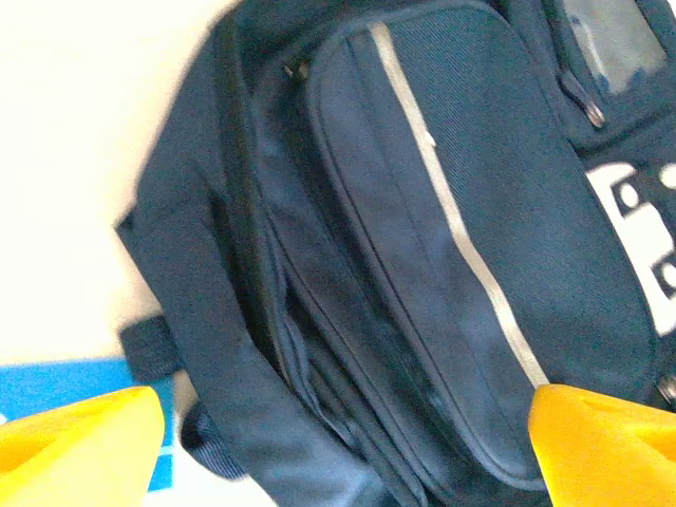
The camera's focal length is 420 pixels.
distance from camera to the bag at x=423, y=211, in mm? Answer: roughly 196 millimetres
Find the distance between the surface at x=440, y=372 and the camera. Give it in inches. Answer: roughly 7.0 inches
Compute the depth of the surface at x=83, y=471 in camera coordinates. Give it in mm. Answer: roughly 68 millimetres
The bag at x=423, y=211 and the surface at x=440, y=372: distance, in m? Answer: roughly 0.073 metres
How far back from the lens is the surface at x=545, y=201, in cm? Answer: roughly 23.4 centimetres
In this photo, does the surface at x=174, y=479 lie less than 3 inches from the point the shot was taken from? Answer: no
